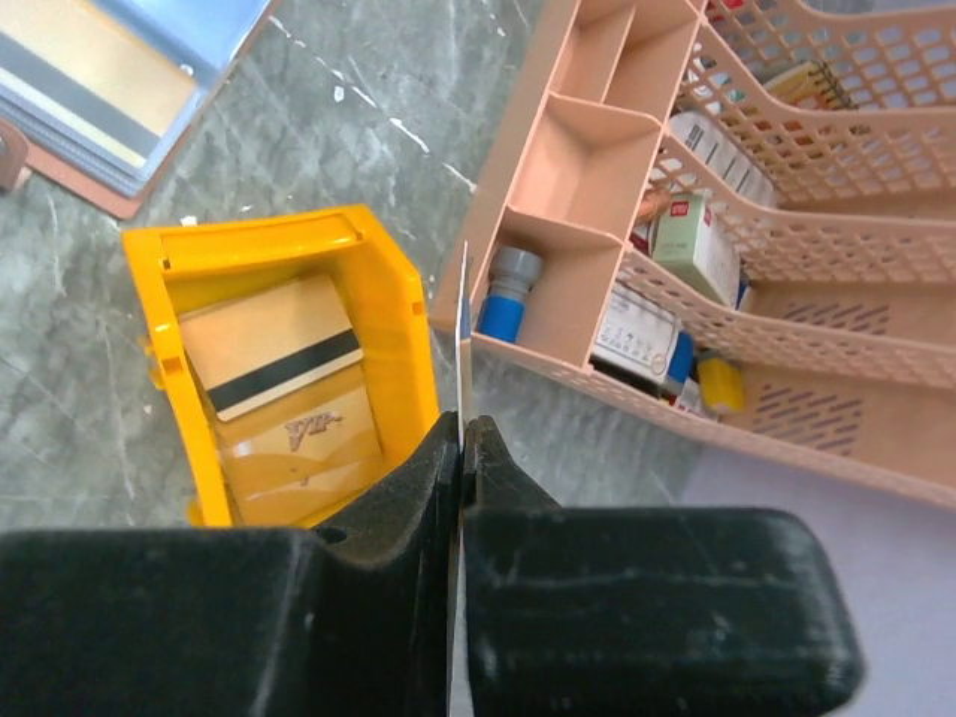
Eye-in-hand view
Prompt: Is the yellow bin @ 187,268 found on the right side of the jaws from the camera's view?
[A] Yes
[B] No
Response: B

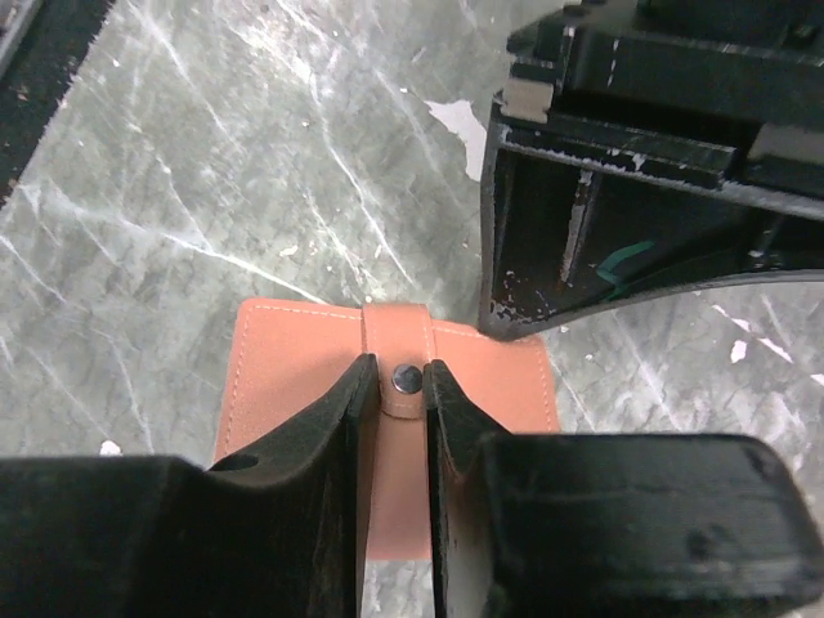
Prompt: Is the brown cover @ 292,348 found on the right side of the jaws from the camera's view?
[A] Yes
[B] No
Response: B

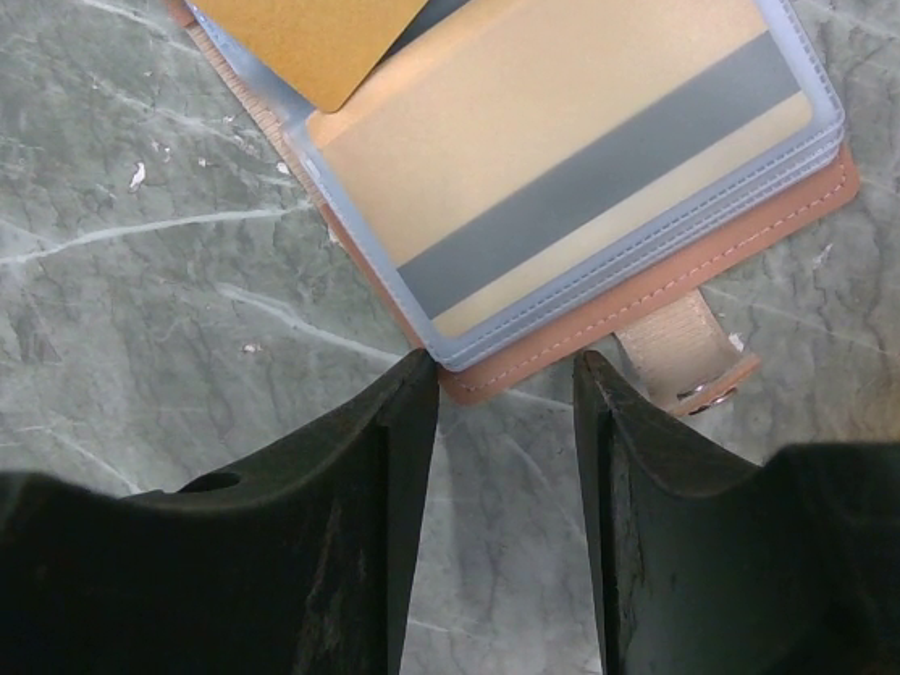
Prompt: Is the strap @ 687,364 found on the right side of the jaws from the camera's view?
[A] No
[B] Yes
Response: B

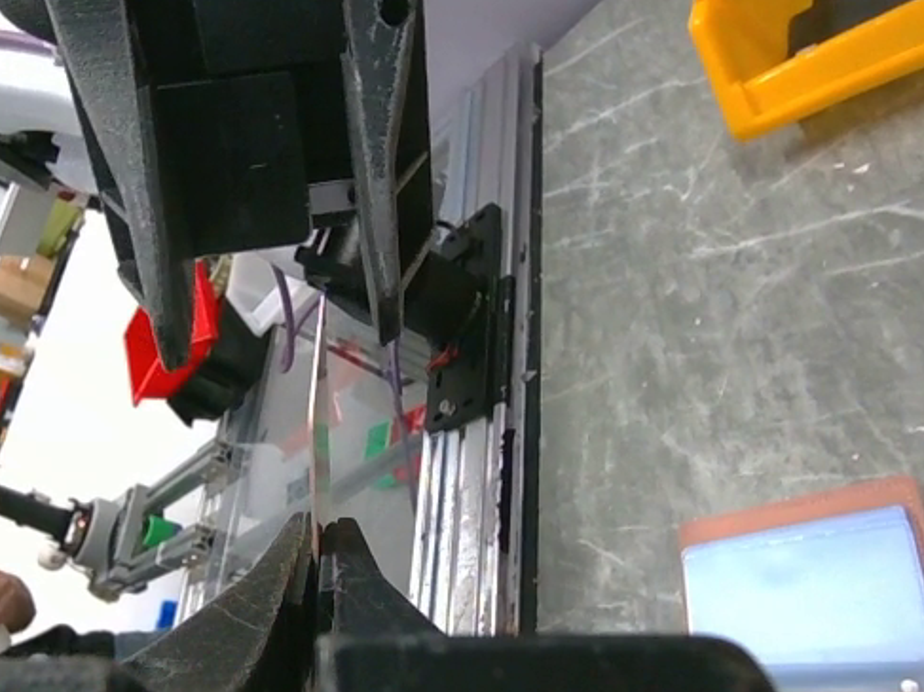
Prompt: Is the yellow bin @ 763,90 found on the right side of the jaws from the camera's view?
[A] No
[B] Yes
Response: B

